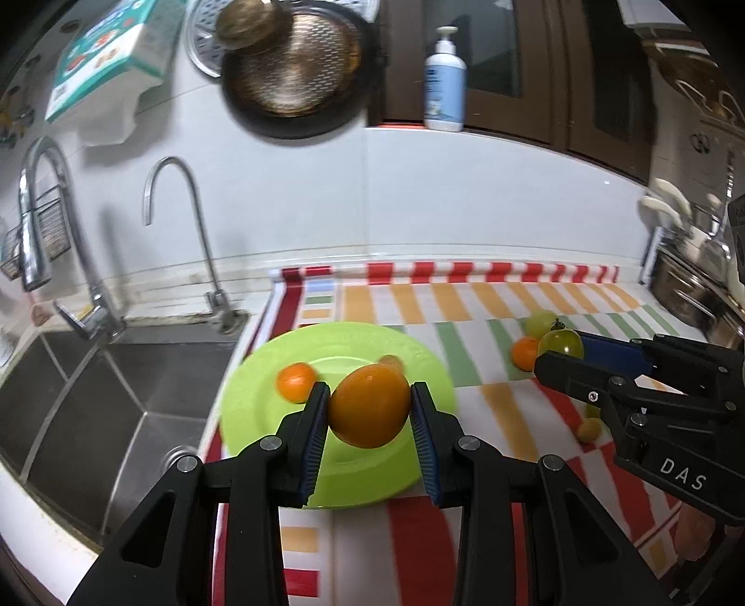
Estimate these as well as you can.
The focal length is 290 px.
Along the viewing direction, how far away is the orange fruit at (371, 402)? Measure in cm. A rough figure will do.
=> The camera is 10cm from the orange fruit at (371, 402).
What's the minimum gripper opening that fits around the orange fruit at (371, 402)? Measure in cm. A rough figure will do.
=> About 3cm across.
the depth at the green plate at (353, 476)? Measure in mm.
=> It's about 194mm away.
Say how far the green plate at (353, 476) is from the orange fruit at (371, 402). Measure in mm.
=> Somewhere around 126mm.
